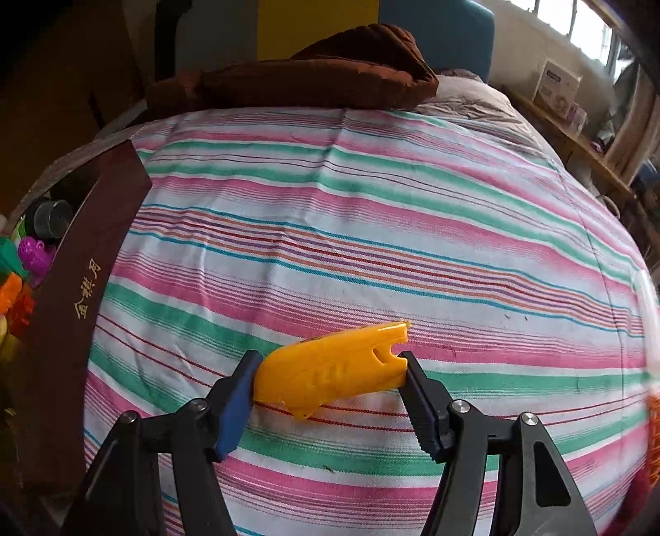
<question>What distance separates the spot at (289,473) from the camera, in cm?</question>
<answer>9.3 cm.</answer>
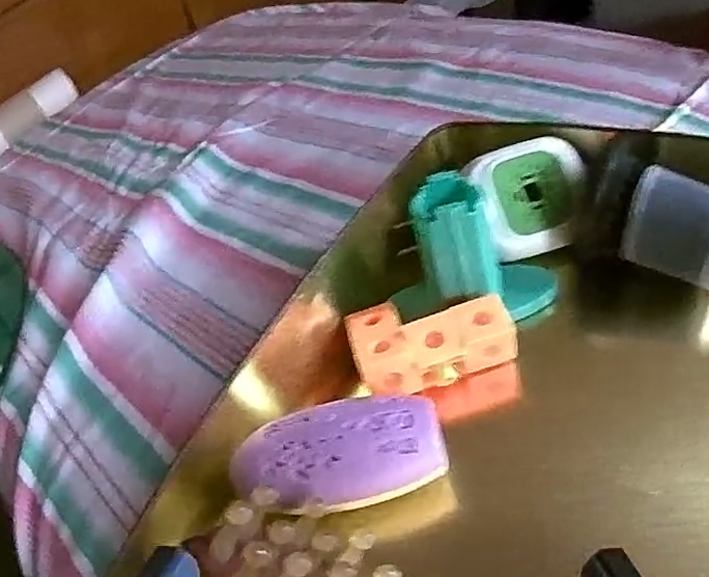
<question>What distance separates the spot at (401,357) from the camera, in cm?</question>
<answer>23.6 cm.</answer>
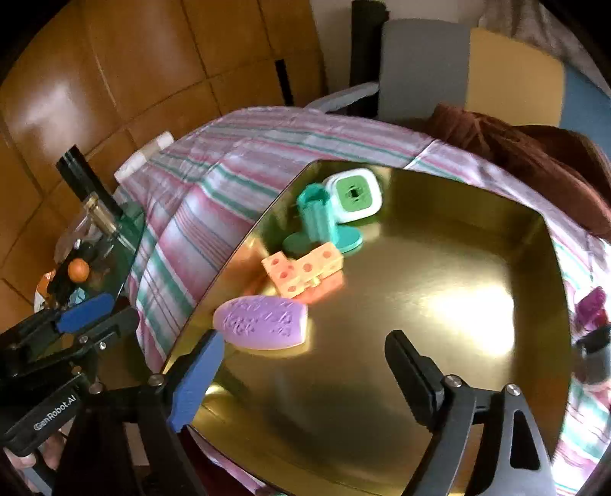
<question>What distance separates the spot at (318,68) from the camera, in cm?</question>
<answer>101.5 cm.</answer>
